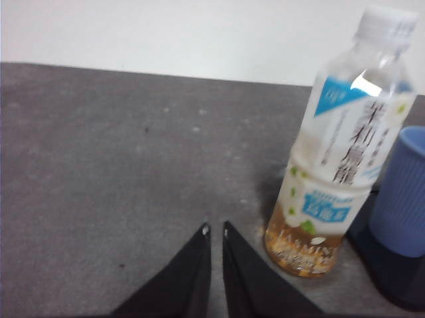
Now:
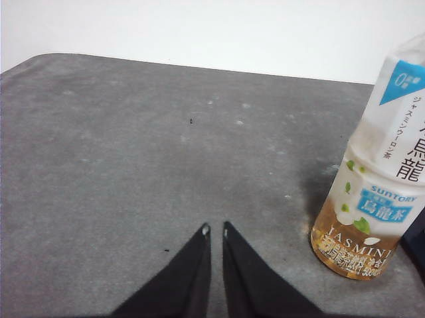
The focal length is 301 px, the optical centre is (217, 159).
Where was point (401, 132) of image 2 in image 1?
[334, 140]
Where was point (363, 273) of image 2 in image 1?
[313, 271]
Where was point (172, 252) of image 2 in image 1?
[129, 267]
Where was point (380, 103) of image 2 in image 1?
[315, 115]
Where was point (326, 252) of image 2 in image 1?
[279, 253]
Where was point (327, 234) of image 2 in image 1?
[279, 236]
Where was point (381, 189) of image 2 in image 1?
[321, 193]
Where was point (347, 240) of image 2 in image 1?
[296, 240]
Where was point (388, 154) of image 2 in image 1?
[324, 161]
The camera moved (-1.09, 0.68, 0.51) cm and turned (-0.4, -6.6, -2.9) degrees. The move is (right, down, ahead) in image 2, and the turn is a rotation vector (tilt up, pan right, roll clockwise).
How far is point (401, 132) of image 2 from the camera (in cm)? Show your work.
Match in image 1: (334, 140)
Lens distortion: small
Without the rotation = (334, 140) rotated by (0.4, 6.6, 2.9) degrees = (377, 144)
Disparity in x = 377 − 401 = -24 px
Pixels from centre = 377 − 217 = 160 px
Depth = (focal length × move right − pixels from centre × move ahead) ÷ disparity = (301 × (-1.09) − 160 × 0.51) ÷ (-24) = (-328.09 − 81.6) ÷ (-24) = -409.69 ÷ (-24) = 17.1 cm
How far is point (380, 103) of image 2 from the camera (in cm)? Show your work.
Match in image 1: (315, 115)
Lens distortion: small
Without the rotation = (315, 115) rotated by (0.4, 6.6, 2.9) degrees = (357, 117)
Disparity in x = 357 − 380 = -23 px
Pixels from centre = 357 − 217 = 140 px
Depth = (focal length × move right − pixels from centre × move ahead) ÷ disparity = (301 × (-1.09) − 140 × 0.51) ÷ (-23) = (-328.09 − 71.4) ÷ (-23) = -399.49 ÷ (-23) = 17.4 cm
